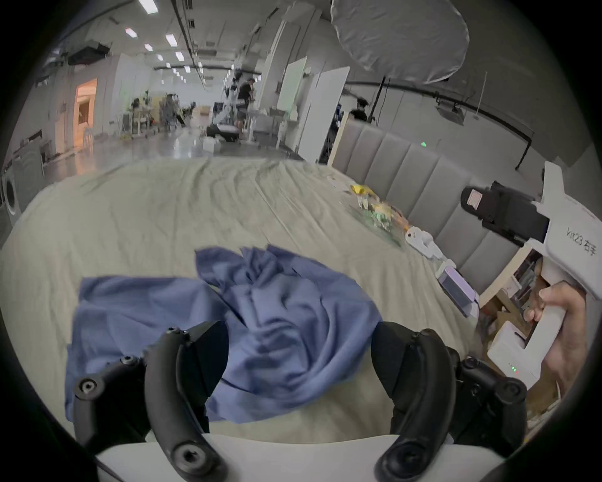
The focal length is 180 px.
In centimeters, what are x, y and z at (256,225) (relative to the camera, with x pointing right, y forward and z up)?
(-10.6, 41.8, 4.0)

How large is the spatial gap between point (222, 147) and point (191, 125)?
129.22 inches

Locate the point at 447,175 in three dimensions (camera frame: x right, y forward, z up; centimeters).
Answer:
(59.3, 53.0, 26.9)

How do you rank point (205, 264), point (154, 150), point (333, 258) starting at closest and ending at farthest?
point (205, 264)
point (333, 258)
point (154, 150)

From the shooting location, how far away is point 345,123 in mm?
954

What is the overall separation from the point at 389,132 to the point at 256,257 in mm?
903

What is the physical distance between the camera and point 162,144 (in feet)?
8.380

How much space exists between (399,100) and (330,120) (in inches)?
250.69

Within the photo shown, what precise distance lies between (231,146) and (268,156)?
2.743 feet

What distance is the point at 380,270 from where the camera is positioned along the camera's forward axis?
414 millimetres

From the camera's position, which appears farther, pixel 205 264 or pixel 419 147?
pixel 419 147

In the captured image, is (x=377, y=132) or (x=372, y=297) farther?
(x=377, y=132)

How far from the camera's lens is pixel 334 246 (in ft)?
1.428

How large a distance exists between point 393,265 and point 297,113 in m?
3.824

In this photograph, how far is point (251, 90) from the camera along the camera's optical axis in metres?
2.905

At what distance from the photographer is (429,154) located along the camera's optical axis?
581 millimetres

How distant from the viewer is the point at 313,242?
0.425 meters

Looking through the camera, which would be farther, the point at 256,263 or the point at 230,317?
the point at 256,263

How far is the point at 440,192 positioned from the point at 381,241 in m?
0.382

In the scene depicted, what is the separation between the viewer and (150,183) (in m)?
0.436

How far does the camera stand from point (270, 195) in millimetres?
562

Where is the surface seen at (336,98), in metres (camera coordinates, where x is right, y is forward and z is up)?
(0.520, 2.043, 2.114)

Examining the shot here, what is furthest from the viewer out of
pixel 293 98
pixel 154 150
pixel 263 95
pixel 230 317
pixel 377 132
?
pixel 263 95
